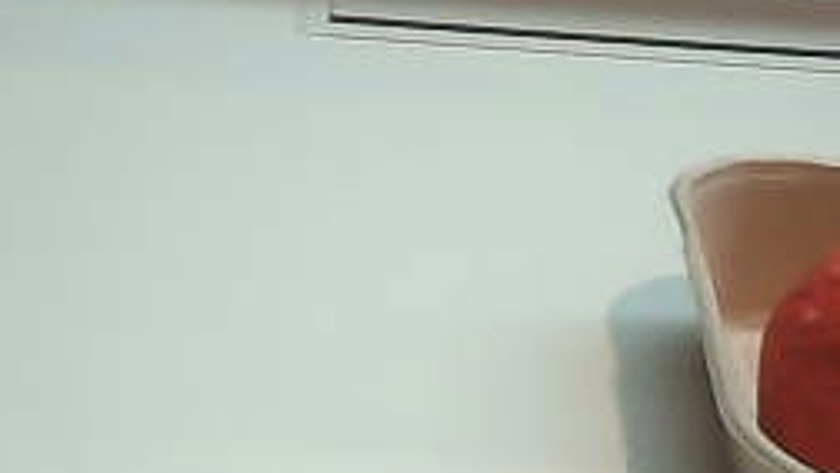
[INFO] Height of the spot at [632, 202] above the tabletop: 0 centimeters.
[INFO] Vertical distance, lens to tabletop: 24 centimeters.
